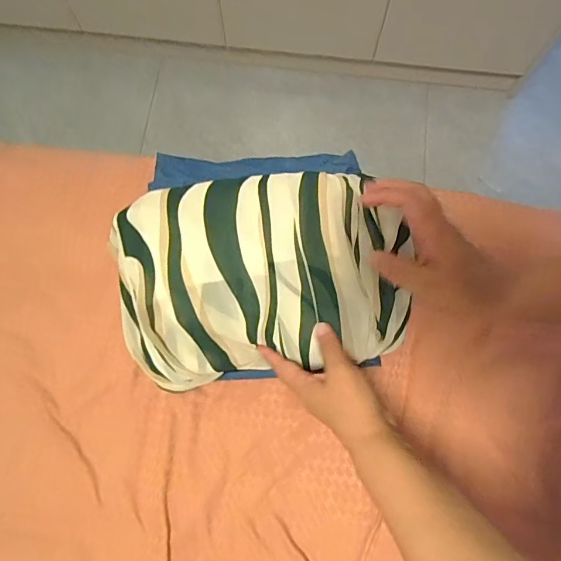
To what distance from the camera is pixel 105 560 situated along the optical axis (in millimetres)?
512

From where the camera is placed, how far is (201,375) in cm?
48.1

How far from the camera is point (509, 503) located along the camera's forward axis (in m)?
0.53

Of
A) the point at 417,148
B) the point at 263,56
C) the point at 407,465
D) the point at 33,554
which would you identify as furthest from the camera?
the point at 263,56

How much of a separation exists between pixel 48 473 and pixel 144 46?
1244mm

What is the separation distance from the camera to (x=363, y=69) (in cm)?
129.4

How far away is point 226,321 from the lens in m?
0.45

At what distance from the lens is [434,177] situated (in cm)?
120.6

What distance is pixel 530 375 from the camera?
56.1cm

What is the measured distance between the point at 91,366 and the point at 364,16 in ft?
3.56

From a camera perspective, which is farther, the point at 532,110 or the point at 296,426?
the point at 532,110

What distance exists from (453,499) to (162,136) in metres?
1.15

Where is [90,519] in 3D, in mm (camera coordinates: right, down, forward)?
(-230, 289, 523)

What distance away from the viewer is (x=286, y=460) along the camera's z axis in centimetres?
53.8

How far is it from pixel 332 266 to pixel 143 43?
1.22m

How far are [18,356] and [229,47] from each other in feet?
3.63

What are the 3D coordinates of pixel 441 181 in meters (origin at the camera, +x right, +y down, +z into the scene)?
(0.449, -0.276, 1.204)

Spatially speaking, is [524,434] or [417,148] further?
[417,148]

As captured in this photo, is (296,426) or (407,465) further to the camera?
(296,426)

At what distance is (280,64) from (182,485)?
1.22 meters

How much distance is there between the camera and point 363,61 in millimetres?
1269

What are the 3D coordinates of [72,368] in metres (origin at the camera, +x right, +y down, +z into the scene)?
(-0.270, 0.114, 0.562)

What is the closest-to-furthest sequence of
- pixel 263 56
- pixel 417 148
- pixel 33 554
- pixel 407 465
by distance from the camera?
pixel 407 465 < pixel 33 554 < pixel 417 148 < pixel 263 56
